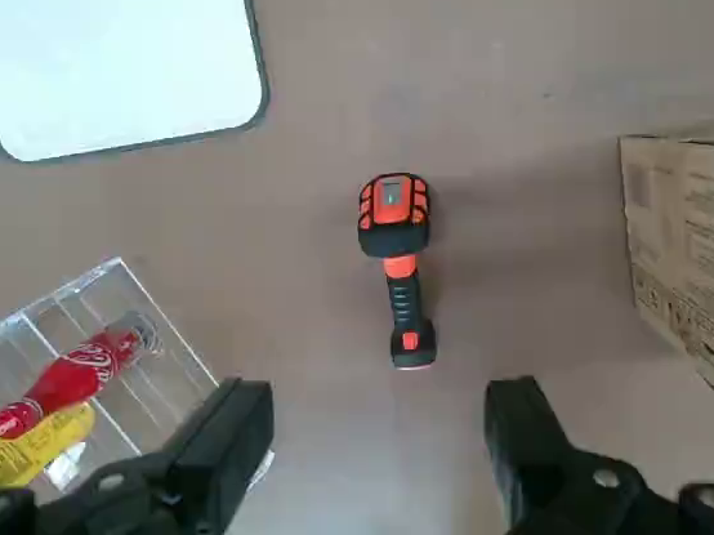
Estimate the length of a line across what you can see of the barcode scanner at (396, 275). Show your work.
Physical size ≈ 20.1 cm
Endpoints: (392, 174), (401, 367)
Apparent size = sqrt((401 - 392)^2 + (367 - 174)^2) = 193 px
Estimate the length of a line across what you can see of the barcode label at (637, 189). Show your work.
Physical size ≈ 4.0 cm
Endpoints: (637, 165), (637, 205)
Apparent size = 205 - 165 = 40 px
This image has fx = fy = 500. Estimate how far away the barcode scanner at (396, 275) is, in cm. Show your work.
Distance = focal length * physical size / apparent size = 500 * 20.1 / 193 = 52.1 cm
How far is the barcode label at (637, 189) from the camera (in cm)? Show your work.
Distance = focal length * physical size / apparent size = 500 * 4.0 / 40 = 50.0 cm
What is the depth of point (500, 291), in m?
0.56
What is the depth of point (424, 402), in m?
0.60
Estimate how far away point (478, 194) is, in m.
0.54
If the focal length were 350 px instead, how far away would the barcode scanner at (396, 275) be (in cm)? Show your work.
Distance = focal length * physical size / apparent size = 350 * 20.1 / 193 = 36.5 cm
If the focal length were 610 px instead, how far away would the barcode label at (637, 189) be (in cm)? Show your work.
Distance = focal length * physical size / apparent size = 610 * 4.0 / 40 = 61.0 cm
